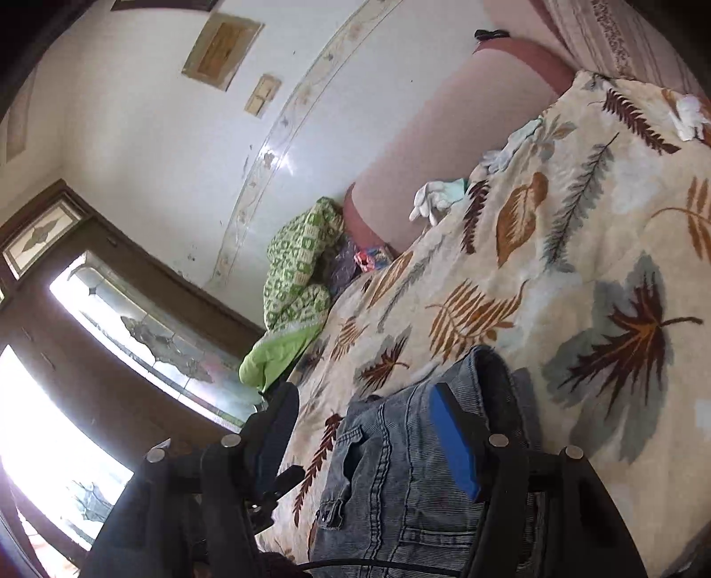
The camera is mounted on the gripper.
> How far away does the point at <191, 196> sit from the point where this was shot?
104.8 cm
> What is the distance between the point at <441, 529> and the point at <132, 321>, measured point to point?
147.8 cm
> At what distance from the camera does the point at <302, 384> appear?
76.1 cm
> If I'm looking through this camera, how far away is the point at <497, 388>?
17.6 cm
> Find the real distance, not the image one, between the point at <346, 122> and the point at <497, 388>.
93.8 cm
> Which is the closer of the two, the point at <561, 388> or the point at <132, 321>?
the point at <561, 388>
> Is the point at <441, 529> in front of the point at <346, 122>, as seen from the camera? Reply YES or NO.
YES
